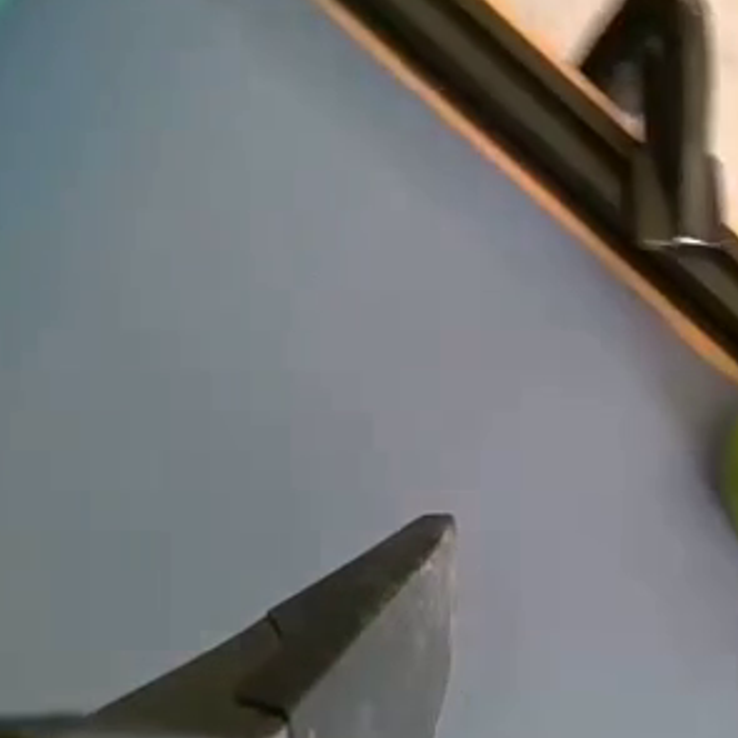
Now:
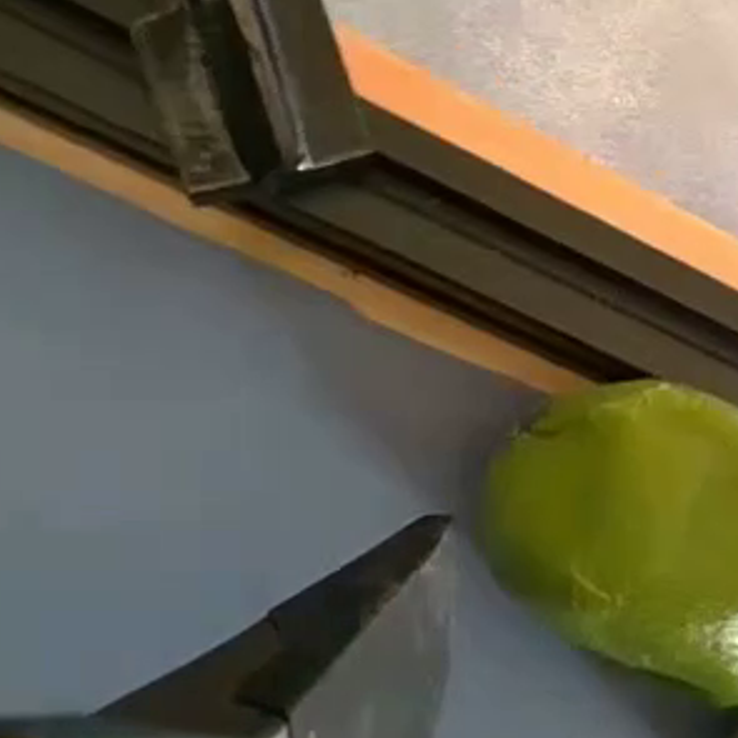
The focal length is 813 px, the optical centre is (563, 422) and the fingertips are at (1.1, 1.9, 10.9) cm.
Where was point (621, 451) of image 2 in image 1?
out of view
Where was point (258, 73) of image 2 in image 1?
[684, 192]
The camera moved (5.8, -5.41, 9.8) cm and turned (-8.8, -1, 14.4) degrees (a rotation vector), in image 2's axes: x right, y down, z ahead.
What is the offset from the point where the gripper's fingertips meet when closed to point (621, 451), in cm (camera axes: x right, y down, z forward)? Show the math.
Same point in image 1: out of view, so can't triangulate
Depth ~ 11.1 cm
Right of the camera = (x - centre x) * depth / focal length = (621 - 563) * 11.1 / 813 = 0.8 cm
Down from the camera = (y - centre y) * depth / focal length = (451 - 422) * 11.1 / 813 = 0.4 cm
Offset = (right, down, depth) - fingertips = (0.8, 0.4, 11.1) - (1.1, 1.9, 10.9) = (-0.3, -1.5, 0.2) cm
Between the fingers? maybe
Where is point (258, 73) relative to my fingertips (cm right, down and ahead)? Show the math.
Same point in image 1: (684, 192)
Lens distortion: small
Corrected for the turn = (684, 192) rotated by (8.8, 1, -14.4) degrees = (625, 24)
Disparity in x = 625 - 258 = 367 px
Pixels from centre = 625 - 563 = 62 px
Depth = (focal length * move right - pixels from centre * move ahead) / disparity = (813 * 5.8 - 62 * 9.8) / 367 = (4715.4 - 607.6) / 367 = 4107.8 / 367 = 11.2 cm
Right of the camera = (x - centre x) * depth / focal length = (258 - 563) * 11.2 / 813 = -4.2 cm
Down from the camera = (y - centre y) * depth / focal length = (73 - 422) * 11.2 / 813 = -4.8 cm
Offset = (right, down, depth) - fingertips = (-4.2, -4.8, 11.2) - (1.1, 1.9, 10.9) = (-5.3, -6.7, 0.3) cm
Between the fingers? no
